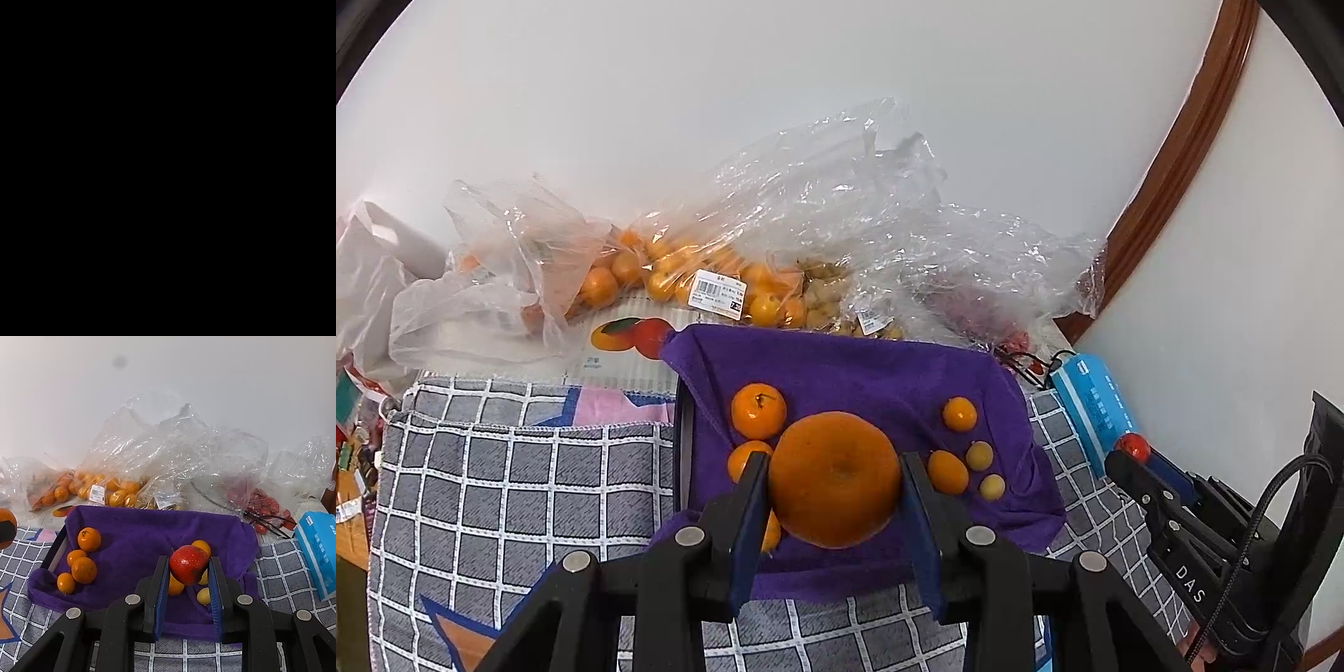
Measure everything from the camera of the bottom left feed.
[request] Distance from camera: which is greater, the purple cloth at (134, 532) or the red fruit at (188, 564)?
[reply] the purple cloth
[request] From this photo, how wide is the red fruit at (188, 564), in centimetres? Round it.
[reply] 2 cm
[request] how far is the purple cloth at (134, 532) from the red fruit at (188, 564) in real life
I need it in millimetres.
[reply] 267 mm
